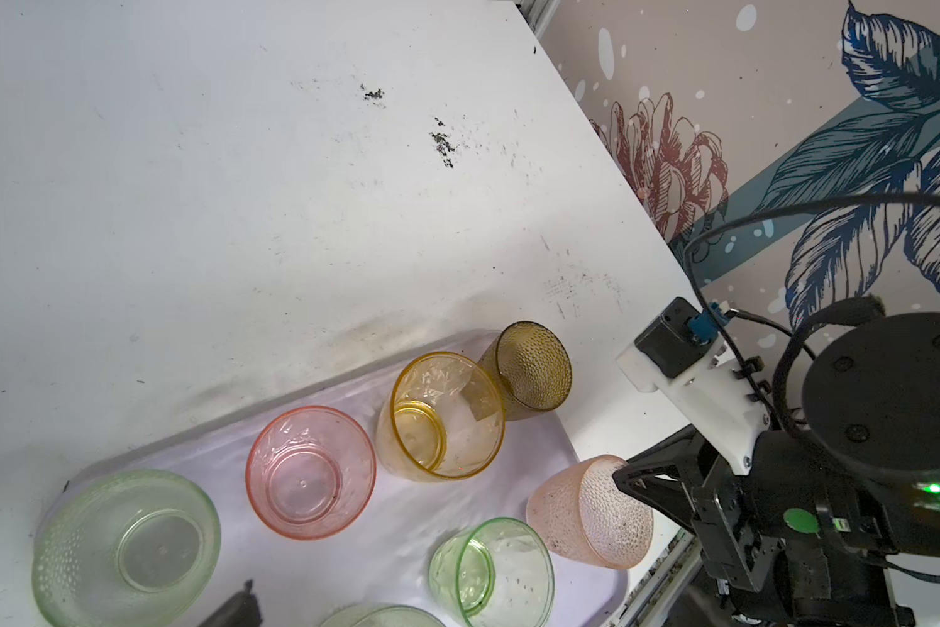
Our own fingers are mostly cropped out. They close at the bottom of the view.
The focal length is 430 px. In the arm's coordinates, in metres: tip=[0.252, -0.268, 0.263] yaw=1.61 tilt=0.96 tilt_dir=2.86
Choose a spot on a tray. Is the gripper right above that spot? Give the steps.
Tray: at (364, 564)
Spot straight below the gripper: (315, 586)
Error right in the image ≈ 0.033 m
Error up in the image ≈ 0.013 m
Image right, in the arm's axes = (cos(yaw), sin(yaw)) = (cos(1.61), sin(1.61)) = (-0.039, 0.999)
Image up, in the arm's axes = (-sin(yaw), cos(yaw)) = (-0.999, -0.039)
Move = error right × image right + error up × image up = 0.033 × (-0.039, 0.999) + 0.013 × (-0.999, -0.039) = (-0.014, 0.032) m
New position = tip + move = (0.252, -0.268) + (-0.014, 0.032) = (0.238, -0.236) m
Distance to move = √((-0.014)² + 0.032²) = 0.035 m
Lined up (within 0.02 m)? 0.035 ≥ 0.02, so no
